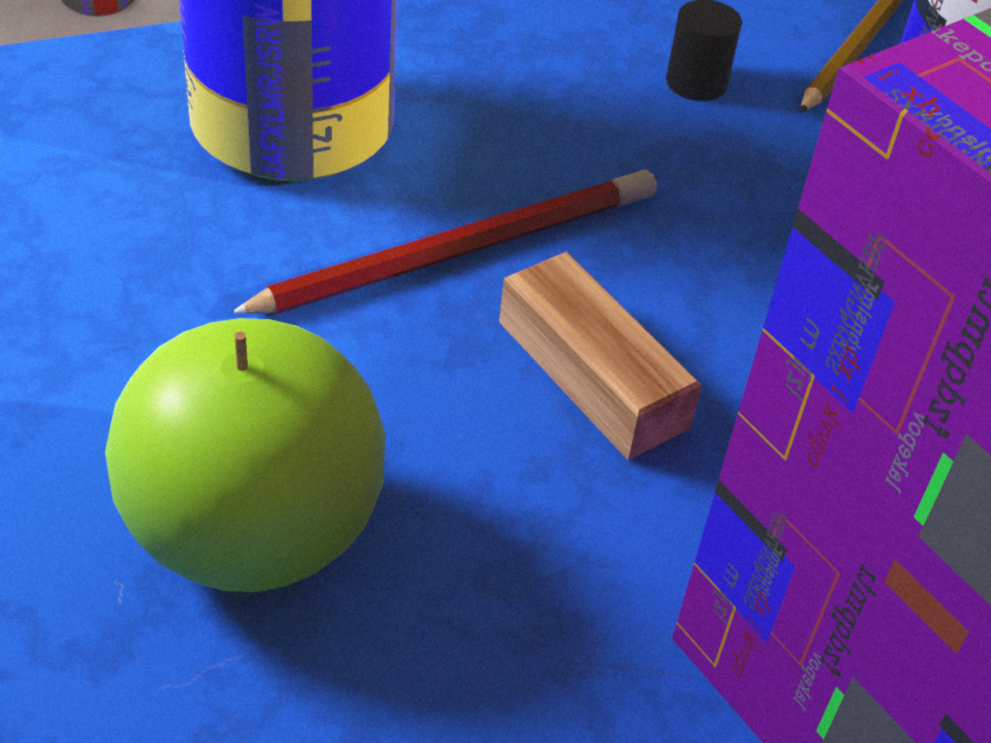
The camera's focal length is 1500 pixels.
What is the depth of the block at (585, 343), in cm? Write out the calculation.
Real size ≈ 6.4 cm
Opposite edges: (516, 273), (676, 434)
Size in pixels = √((676 − 516)² + (434 − 273)²) = 227 px
Distance from the camera = focal length × real size ÷ size in pixels = 1500 × 6.4 ÷ 227 = 42.3 cm
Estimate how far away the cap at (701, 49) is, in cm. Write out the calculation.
Real size ≈ 2.1 cm
Opposite edges: (673, 43), (733, 57)
Size in pixels = √((733 − 673)² + (57 − 43)²) = 62 px
Distance from the camera = focal length × real size ÷ size in pixels = 1500 × 2.1 ÷ 62 = 50.8 cm
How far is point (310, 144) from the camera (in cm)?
46.1
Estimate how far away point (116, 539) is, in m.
0.38
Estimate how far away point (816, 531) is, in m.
0.30
